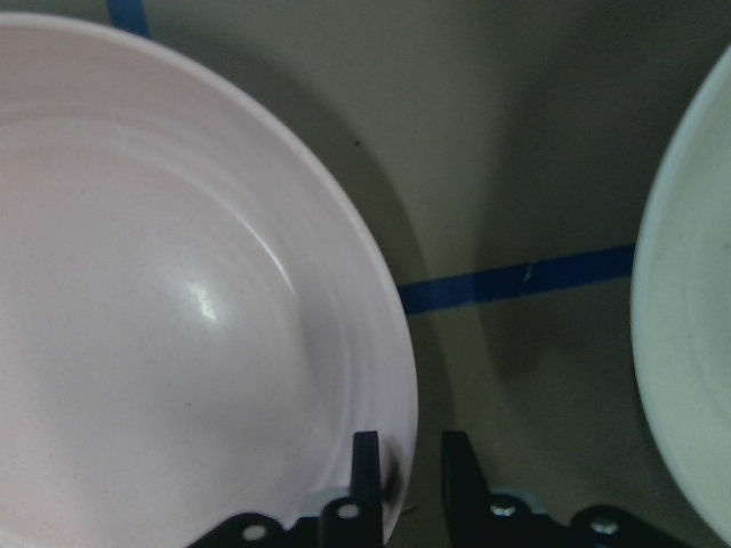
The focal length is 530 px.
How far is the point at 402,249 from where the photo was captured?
160mm

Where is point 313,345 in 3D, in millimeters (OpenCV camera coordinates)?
(-16, 21, 158)

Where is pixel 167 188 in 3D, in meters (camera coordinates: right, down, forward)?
(-0.056, -0.024, 0.147)

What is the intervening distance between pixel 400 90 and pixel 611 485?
0.144 m

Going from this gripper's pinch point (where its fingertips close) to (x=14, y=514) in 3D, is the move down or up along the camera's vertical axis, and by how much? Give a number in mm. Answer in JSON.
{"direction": "down", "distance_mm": 19}

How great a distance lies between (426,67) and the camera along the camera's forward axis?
149 millimetres

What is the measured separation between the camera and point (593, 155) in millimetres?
153

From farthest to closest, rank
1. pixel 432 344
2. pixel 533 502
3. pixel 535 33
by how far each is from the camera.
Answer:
pixel 432 344
pixel 535 33
pixel 533 502

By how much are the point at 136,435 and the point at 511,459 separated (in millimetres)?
121

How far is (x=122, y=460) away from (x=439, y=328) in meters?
0.109

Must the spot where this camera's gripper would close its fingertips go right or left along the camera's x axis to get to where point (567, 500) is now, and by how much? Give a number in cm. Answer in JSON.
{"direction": "right", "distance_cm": 5.4}

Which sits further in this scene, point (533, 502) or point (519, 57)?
point (519, 57)

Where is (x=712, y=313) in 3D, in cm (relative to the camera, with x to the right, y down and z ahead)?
(9.9, 1.1, 15.2)

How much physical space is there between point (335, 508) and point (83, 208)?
0.106m

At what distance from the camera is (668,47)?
0.146 m

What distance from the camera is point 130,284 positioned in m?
0.155

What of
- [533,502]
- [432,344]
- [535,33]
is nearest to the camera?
[533,502]

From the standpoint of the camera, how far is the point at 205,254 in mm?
153

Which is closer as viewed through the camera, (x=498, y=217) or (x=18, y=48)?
(x=18, y=48)

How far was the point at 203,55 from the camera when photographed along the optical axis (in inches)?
5.86

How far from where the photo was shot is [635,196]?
155 mm

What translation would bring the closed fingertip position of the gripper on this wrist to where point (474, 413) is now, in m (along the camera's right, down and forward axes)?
(0.022, -0.013, 0.011)

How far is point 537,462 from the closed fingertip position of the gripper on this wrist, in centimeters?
4.6

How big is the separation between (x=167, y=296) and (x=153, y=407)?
0.037 metres

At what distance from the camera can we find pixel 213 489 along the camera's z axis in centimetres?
17.1

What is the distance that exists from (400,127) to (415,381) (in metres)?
0.072

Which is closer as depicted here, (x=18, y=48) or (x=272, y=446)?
(x=18, y=48)
